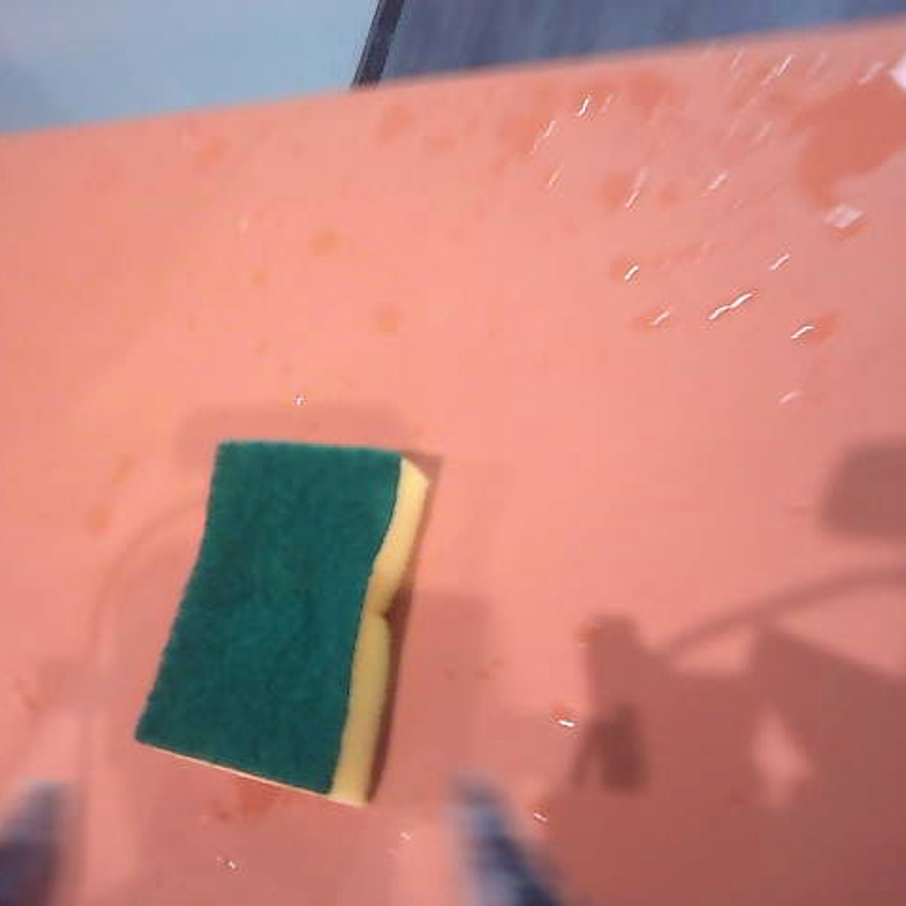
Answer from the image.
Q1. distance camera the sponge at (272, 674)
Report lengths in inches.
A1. 10.1 in

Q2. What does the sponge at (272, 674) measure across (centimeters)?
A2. 6.7 cm

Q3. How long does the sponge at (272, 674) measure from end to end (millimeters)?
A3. 102 mm

